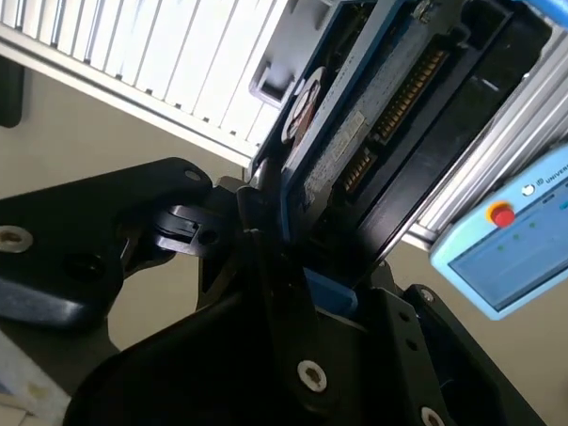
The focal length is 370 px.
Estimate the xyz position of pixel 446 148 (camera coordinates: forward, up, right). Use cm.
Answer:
(9.0, 1.6, 4.0)

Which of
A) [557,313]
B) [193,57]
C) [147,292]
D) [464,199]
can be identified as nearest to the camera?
[193,57]

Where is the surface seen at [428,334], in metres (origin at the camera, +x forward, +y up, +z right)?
(0.106, -0.035, 0.042)

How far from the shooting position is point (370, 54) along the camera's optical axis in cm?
11.2

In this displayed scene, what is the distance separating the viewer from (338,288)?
103 millimetres

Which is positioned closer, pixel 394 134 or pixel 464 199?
pixel 394 134

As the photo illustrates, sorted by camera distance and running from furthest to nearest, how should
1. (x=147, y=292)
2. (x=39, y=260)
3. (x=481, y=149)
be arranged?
(x=147, y=292) → (x=481, y=149) → (x=39, y=260)

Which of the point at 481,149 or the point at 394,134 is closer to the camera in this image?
the point at 394,134

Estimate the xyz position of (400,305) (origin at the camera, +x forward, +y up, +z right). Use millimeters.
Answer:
(97, -24, 31)

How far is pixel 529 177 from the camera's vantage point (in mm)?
511

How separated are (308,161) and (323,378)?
78mm

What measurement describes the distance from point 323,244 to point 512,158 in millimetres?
549

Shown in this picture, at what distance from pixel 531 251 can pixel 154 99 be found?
0.607 m

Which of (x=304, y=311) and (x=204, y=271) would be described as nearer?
(x=304, y=311)

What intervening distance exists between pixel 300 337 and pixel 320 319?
0.020 metres

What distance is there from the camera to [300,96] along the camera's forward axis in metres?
0.171

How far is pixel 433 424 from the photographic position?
0.215 feet

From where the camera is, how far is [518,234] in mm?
559

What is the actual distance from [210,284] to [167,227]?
1.9 centimetres

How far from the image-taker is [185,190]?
0.099m

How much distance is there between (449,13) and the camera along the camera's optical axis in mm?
86

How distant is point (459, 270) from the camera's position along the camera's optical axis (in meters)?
0.587
